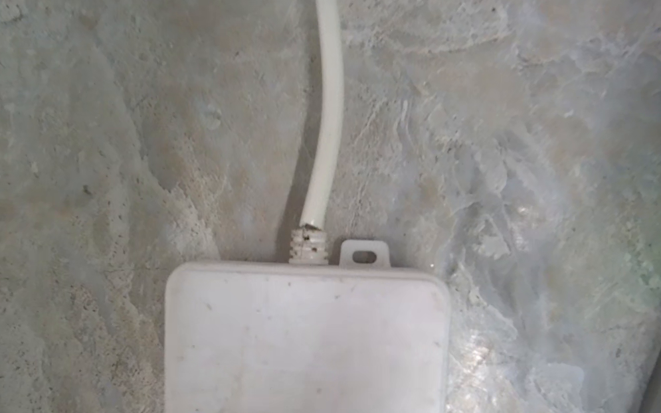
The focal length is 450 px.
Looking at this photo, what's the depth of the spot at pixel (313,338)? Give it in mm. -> 115 mm.
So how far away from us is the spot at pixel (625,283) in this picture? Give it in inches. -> 5.8 in.
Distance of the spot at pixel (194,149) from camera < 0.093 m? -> Nope.
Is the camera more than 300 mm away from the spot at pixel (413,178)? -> Nope.
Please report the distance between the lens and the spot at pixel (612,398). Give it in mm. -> 144 mm.
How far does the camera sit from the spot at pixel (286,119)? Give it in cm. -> 15.3 cm.
